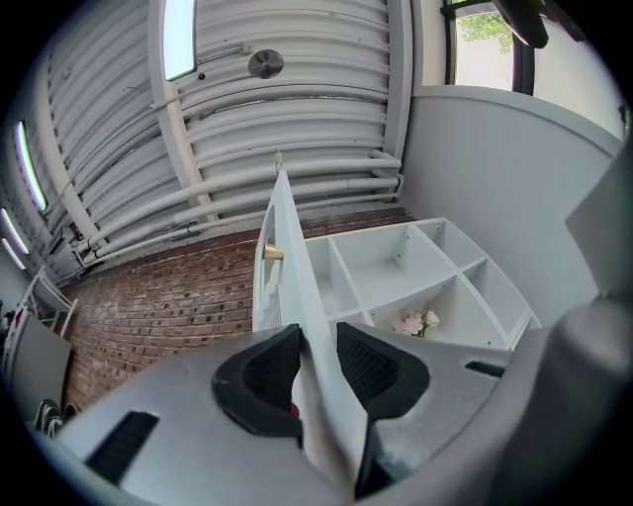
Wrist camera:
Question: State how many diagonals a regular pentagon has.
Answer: Five

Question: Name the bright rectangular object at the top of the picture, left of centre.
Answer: A ceiling light

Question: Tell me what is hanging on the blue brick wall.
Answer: The brick wall is reddish-brown, not blue.

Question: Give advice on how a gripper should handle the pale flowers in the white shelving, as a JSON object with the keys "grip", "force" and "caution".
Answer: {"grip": "hold by the stems if they can be reached", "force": "very light", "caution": "avoid crushing the petals or knocking them on the shelf dividers"}

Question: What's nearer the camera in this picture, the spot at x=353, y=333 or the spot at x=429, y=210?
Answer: spot at x=353, y=333

